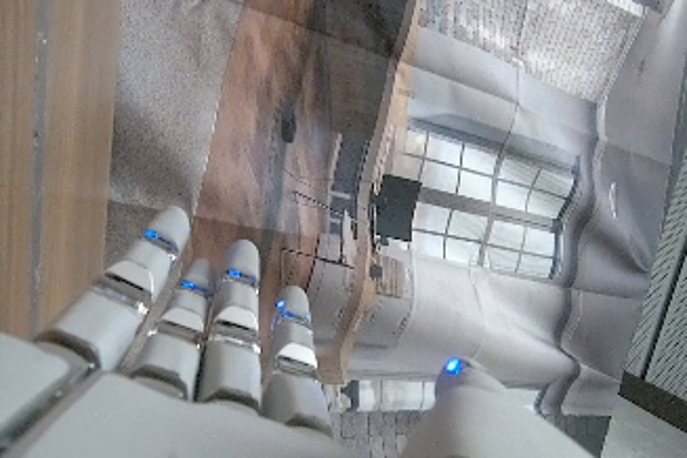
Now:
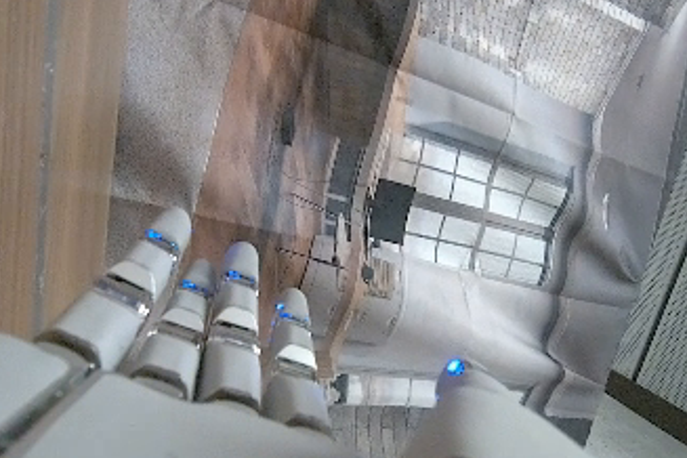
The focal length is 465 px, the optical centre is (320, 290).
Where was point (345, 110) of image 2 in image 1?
[346, 104]
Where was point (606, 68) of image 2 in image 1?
[606, 55]
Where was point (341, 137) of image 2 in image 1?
[343, 133]
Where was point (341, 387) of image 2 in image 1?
[352, 393]
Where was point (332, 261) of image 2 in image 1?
[340, 261]
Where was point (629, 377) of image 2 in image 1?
[637, 373]
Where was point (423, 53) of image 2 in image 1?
[424, 44]
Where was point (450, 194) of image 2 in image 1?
[456, 188]
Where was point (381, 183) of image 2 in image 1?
[385, 179]
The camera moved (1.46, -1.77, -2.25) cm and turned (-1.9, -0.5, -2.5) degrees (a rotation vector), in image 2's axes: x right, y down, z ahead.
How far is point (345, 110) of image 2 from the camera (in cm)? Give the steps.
Same point in image 1: (346, 104)
Lens distortion: small, but non-square pixels can throw off triangulation
Estimated depth ≈ 57.9 cm
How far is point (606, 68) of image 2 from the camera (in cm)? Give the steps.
Same point in image 1: (606, 55)
Lens distortion: small, but non-square pixels can throw off triangulation
Estimated depth ≈ 66.8 cm
